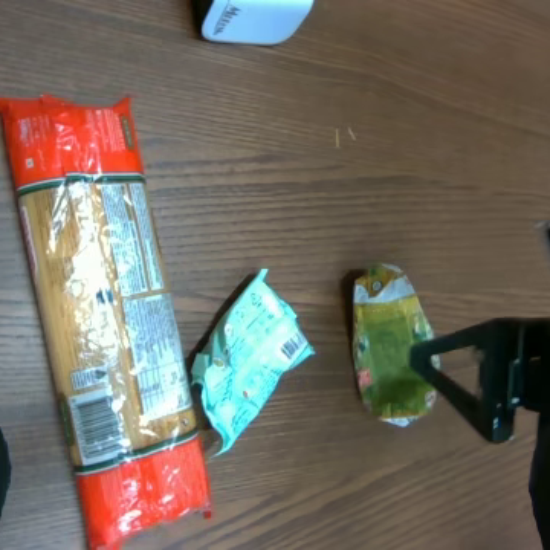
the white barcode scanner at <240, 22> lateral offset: 17 mm to the left
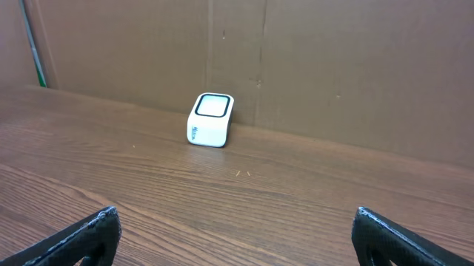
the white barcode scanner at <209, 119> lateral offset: 57 mm to the left
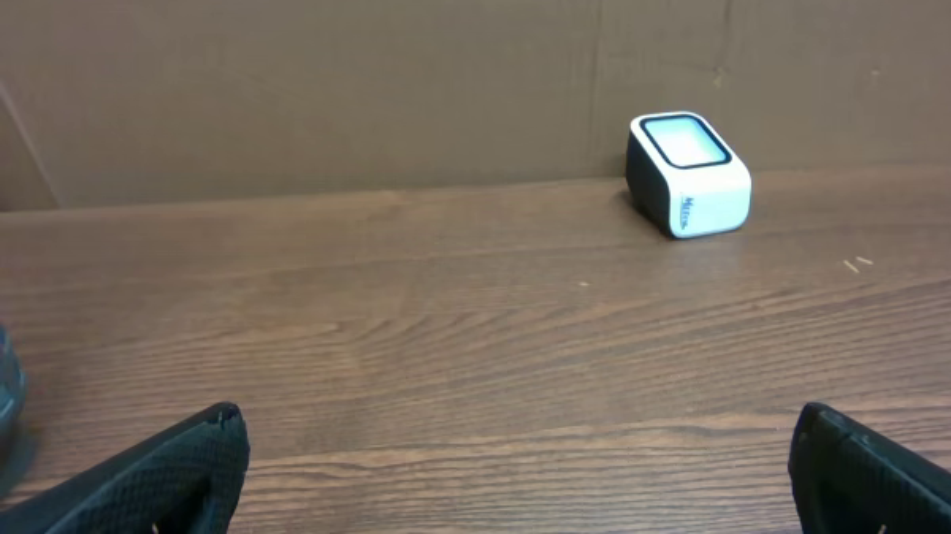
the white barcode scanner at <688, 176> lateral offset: 168 mm to the right
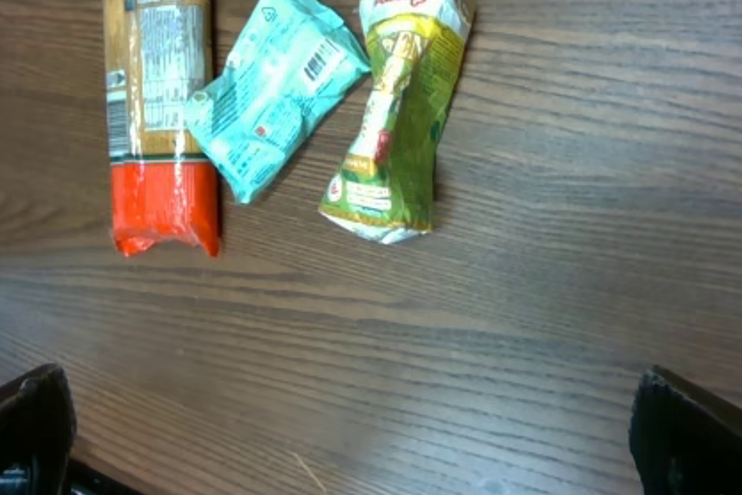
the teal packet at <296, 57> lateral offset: 33 mm to the left
